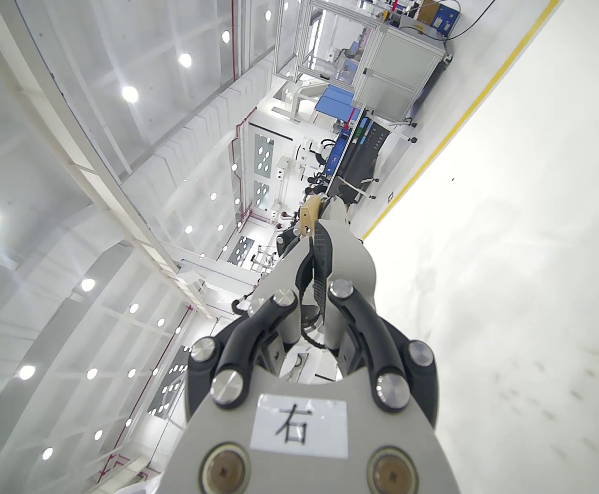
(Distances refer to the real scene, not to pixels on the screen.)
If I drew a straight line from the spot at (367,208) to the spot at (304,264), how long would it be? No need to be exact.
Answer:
That's roughly 355 centimetres.
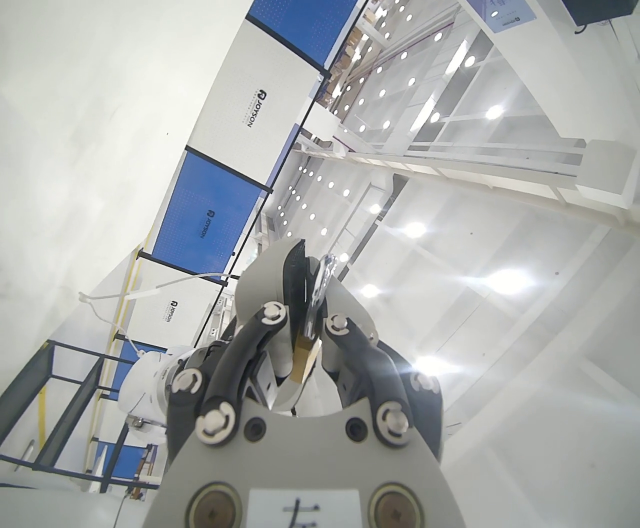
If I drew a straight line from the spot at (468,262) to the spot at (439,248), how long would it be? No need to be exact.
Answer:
That's roughly 61 centimetres.
